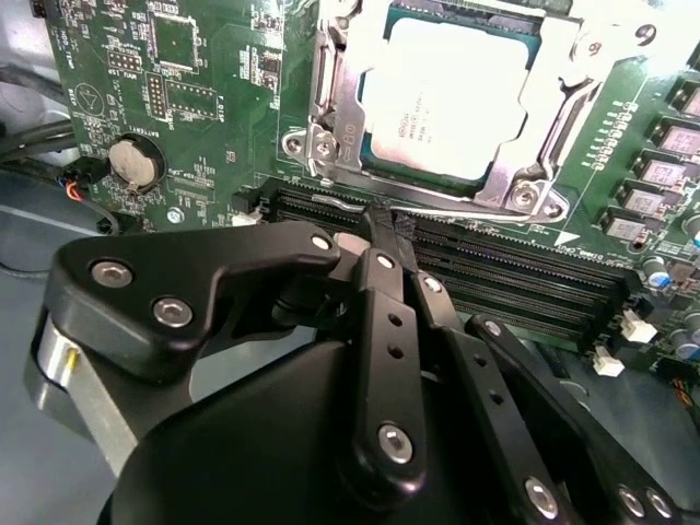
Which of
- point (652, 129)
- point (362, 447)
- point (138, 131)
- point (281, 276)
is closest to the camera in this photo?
point (362, 447)

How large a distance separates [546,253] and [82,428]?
150 millimetres

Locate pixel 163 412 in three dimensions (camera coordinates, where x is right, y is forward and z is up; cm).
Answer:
(-2.8, 6.5, -2.3)

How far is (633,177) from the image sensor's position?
136mm

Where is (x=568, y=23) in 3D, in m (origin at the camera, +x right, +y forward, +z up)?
(0.058, 0.112, 0.062)

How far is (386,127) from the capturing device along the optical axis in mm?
138

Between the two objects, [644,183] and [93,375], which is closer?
[93,375]

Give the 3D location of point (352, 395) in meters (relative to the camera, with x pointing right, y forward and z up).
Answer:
(0.001, 0.072, -0.022)

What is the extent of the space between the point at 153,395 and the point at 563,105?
128 mm

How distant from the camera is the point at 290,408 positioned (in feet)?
0.229

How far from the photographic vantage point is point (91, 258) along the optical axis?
0.237 feet

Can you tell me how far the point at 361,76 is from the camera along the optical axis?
132mm

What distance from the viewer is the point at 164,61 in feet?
0.497

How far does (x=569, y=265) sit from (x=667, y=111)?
58 mm

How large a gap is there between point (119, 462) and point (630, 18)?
0.150m

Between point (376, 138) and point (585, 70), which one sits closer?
point (585, 70)

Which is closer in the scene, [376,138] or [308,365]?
[308,365]

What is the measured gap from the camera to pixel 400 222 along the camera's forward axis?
0.159 meters

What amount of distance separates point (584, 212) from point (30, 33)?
22.4 cm

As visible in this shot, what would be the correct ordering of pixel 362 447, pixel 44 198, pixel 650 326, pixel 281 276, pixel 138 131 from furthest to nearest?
pixel 44 198 → pixel 138 131 → pixel 650 326 → pixel 281 276 → pixel 362 447

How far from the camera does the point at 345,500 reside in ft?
0.198

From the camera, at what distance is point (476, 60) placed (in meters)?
0.121
